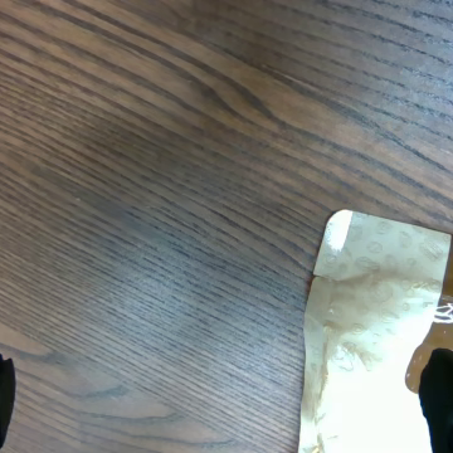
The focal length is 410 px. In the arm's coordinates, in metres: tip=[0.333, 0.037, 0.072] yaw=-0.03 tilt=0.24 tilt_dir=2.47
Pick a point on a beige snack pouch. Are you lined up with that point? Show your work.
Beige snack pouch: at (418, 291)
Spot straight below the gripper: (238, 248)
Gap right in the image ~ 0.071 m
Gap up in the image ~ -0.010 m
Image right, in the arm's axes = (cos(yaw), sin(yaw)) = (cos(-0.03), sin(-0.03)) = (1.000, -0.030)
Image up, in the arm's axes = (-sin(yaw), cos(yaw)) = (0.030, 1.000)
Move = gap right * image right + gap up * image up = 0.071 * (1.000, -0.030) + (-0.010) * (0.030, 1.000) = (0.071, -0.012) m
Goal = tip + move = (0.333, 0.037) + (0.071, -0.012) = (0.404, 0.025) m
Length of the move = sqrt(0.071**2 + (-0.012)**2) = 0.072 m
Lined up (within 0.02 m)? 0.072 >= 0.02, so no
